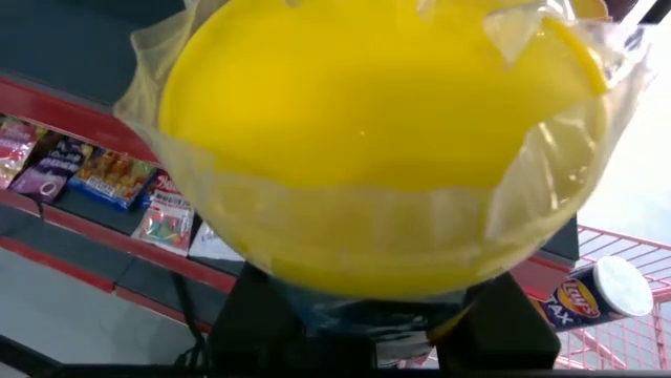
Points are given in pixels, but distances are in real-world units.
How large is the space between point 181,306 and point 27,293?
520 millimetres

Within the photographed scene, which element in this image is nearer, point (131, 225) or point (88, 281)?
point (131, 225)

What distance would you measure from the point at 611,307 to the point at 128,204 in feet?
2.685

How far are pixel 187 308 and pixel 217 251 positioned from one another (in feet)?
1.468

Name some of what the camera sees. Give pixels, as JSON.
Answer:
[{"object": "red wire cart", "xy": [619, 247]}]

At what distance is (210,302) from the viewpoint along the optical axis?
1.022m

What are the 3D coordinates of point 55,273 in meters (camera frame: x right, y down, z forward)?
(-0.899, 0.272, 1.118)

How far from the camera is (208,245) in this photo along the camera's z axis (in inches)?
27.13

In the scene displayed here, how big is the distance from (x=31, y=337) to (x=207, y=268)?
31.27 inches

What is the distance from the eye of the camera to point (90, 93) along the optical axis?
35.0 centimetres

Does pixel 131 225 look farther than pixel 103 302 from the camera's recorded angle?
No

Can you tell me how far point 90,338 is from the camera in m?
1.032

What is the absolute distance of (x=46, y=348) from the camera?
1.026 metres

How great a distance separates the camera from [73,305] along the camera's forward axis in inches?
42.33

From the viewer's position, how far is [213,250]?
68.6cm

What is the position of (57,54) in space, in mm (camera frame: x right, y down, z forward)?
(-312, -153, 390)

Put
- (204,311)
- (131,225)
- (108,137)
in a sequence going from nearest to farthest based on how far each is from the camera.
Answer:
1. (108,137)
2. (131,225)
3. (204,311)

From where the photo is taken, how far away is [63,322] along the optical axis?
3.451 ft
